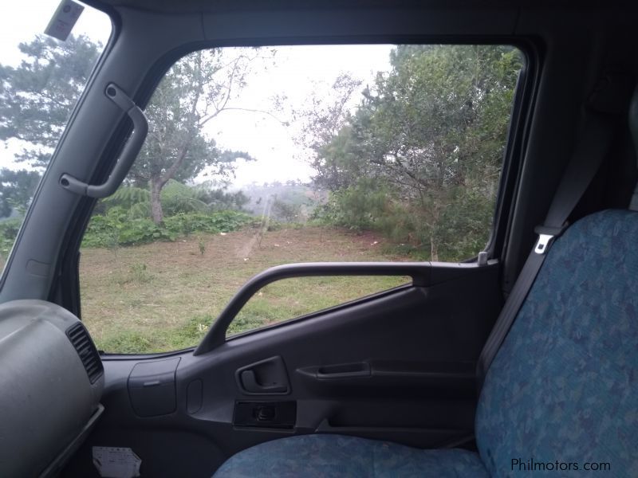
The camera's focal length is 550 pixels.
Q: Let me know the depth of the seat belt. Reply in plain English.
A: Its depth is about 1.22 meters.
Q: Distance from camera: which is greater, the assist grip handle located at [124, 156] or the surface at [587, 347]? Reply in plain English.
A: I think the assist grip handle located at [124, 156].
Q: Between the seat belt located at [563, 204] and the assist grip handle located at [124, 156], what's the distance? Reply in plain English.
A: Roughly 0.97 meters in a straight line.
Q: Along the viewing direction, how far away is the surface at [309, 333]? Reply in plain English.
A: About 1.36 meters.
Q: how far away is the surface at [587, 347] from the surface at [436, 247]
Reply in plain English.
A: Just about 0.50 meters.
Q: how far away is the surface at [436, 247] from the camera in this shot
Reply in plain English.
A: Around 1.41 meters.
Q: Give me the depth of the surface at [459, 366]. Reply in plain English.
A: Close to 1.34 meters.
